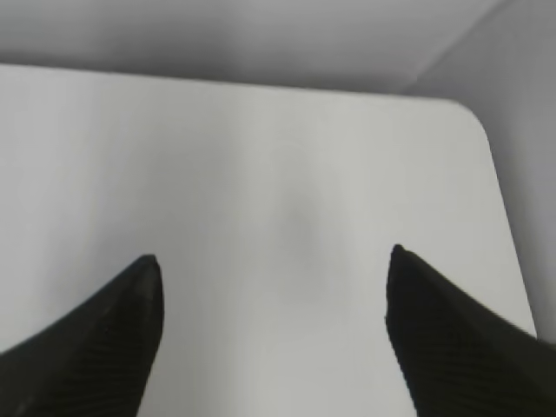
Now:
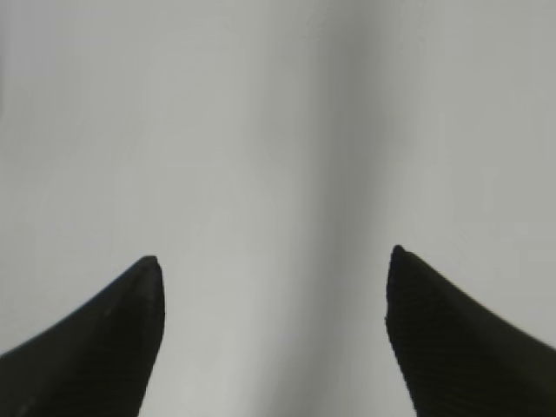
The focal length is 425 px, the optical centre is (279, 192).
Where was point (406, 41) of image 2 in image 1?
[275, 217]
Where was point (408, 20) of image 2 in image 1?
[273, 186]
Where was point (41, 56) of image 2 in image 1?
out of view
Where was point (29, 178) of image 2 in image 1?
out of view
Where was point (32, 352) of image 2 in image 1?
on the gripper
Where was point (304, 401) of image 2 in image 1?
out of view
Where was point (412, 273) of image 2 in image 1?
on the gripper
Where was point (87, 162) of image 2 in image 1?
out of view
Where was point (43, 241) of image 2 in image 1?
out of view
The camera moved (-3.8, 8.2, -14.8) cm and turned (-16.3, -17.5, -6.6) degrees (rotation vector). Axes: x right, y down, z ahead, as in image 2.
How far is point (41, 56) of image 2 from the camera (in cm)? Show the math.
In image 1: out of view, so can't triangulate
Depth by eye ~ 37.3 cm
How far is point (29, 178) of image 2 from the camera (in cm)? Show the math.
In image 1: out of view, so can't triangulate
Depth by eye ~ 36.9 cm
